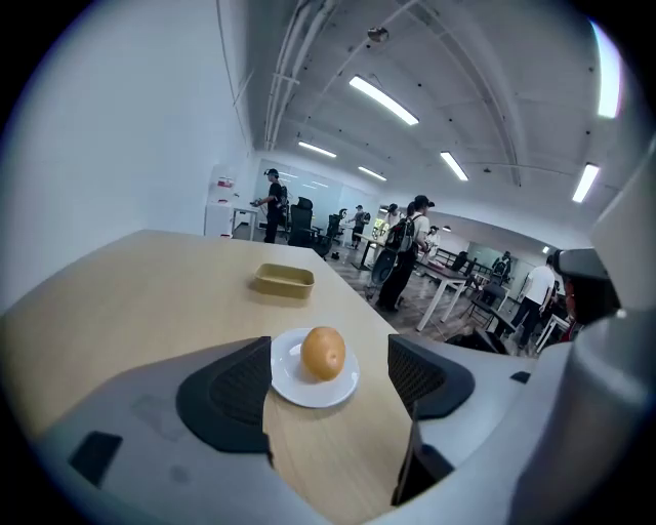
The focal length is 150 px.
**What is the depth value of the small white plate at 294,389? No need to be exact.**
About 17cm.

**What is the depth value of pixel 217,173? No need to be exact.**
About 137cm.

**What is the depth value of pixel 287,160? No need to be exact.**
About 424cm.

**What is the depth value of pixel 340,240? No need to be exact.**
About 541cm.

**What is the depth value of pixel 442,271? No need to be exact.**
About 152cm.

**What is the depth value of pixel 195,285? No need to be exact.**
About 31cm.

